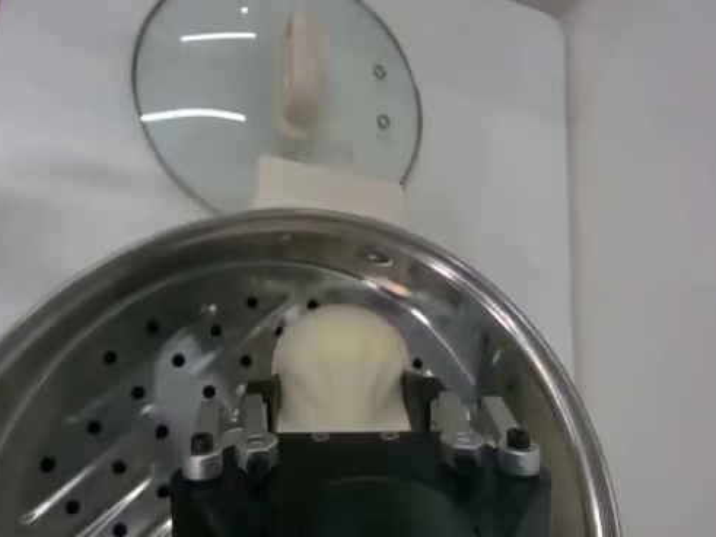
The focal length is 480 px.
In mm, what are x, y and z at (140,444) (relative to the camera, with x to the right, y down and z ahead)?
(-109, 88, 229)

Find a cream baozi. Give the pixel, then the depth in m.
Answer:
(341, 368), 0.225 m

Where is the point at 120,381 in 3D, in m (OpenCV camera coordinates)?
(-0.118, 0.056, 0.227)

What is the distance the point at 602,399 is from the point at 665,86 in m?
0.318

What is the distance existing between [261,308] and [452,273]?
10.3cm

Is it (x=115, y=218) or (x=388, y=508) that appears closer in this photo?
(x=388, y=508)

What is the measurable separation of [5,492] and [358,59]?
1.562ft

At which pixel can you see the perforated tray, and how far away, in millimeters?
(129,422), 227 millimeters

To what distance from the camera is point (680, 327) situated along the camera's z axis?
1.449ft

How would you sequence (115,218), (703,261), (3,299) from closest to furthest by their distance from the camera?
1. (3,299)
2. (115,218)
3. (703,261)

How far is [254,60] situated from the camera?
1.546ft

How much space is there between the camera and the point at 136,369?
232mm

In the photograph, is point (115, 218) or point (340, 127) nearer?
point (115, 218)

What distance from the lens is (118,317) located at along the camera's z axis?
0.220 metres

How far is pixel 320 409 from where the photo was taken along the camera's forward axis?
215 mm

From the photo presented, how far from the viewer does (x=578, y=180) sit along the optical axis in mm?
573

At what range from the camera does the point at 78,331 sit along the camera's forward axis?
20.4cm

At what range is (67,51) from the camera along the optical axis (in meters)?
0.409

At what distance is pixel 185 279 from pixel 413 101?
0.375m
